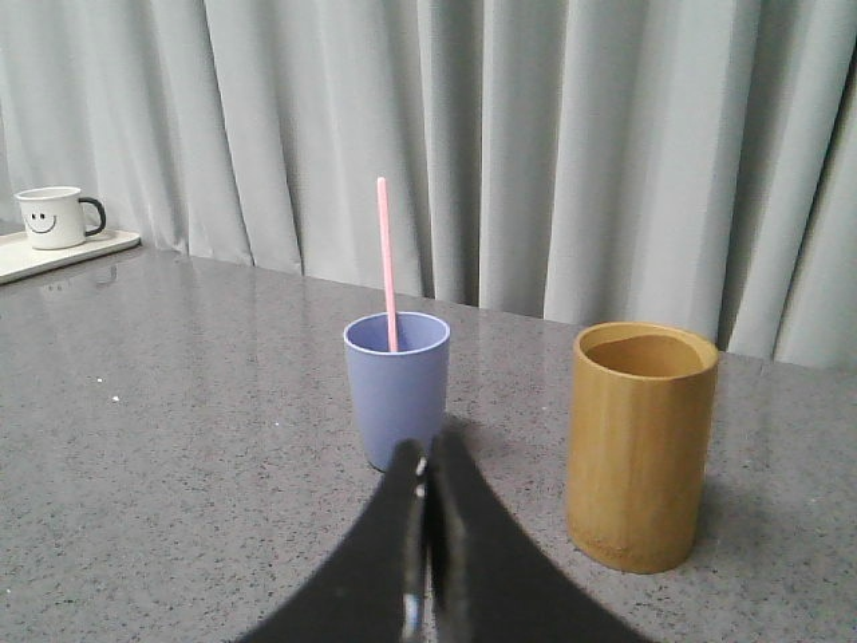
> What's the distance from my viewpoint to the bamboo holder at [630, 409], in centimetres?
35.5 centimetres.
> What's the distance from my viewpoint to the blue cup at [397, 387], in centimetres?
44.9 centimetres.
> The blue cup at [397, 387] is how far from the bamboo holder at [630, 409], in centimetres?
16.0 centimetres.
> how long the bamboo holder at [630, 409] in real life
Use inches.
5.8 inches.
